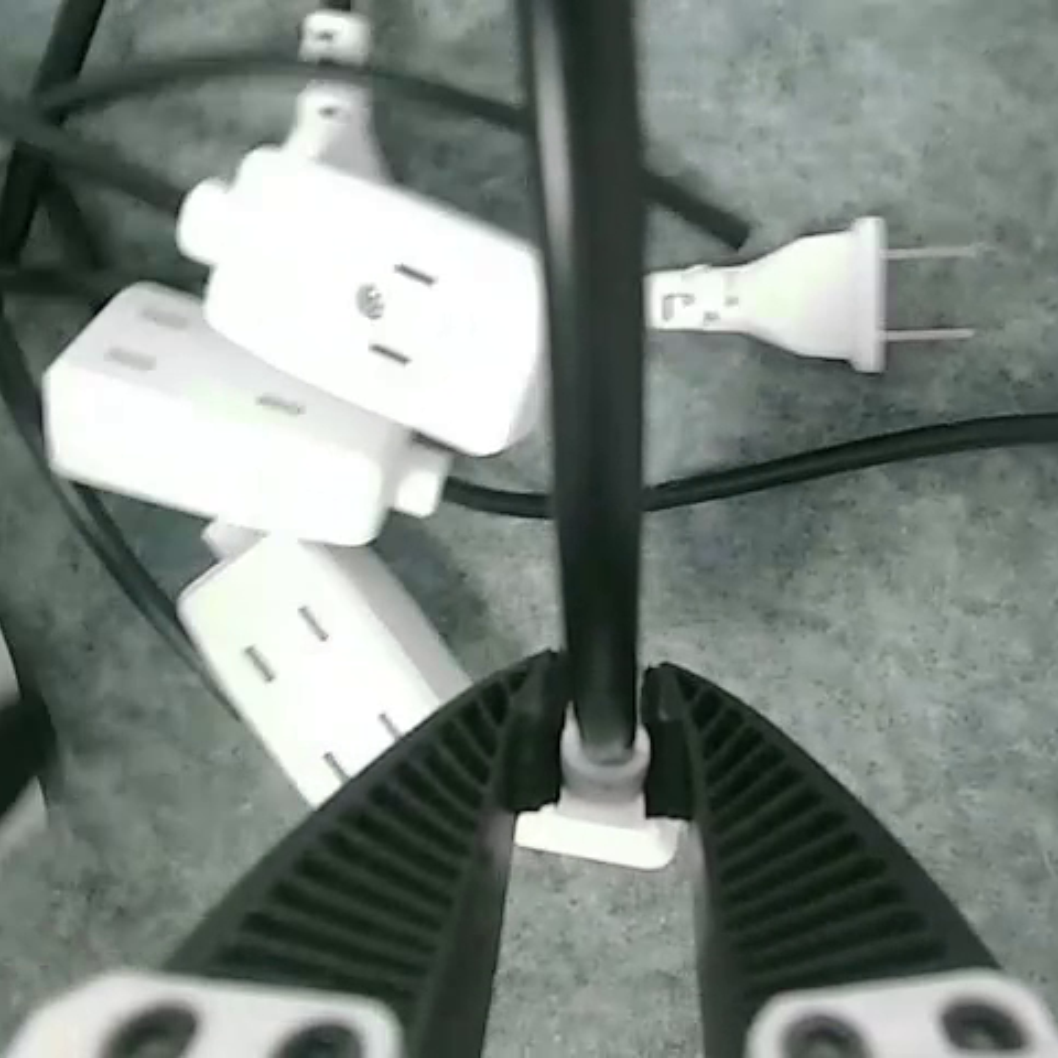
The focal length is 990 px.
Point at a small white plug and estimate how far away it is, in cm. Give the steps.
Location: (314, 640)
Edge pixels: (230, 698), (390, 574)
Apparent span = √((390 − 230)² + (698 − 574)²) = 202 px
Real span ≈ 3.3 cm
Depth = focal length × real span / apparent span = 990 × 3.3 / 202 = 16.2 cm
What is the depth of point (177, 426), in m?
0.15
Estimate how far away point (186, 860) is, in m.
0.19
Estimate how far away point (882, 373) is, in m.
0.17
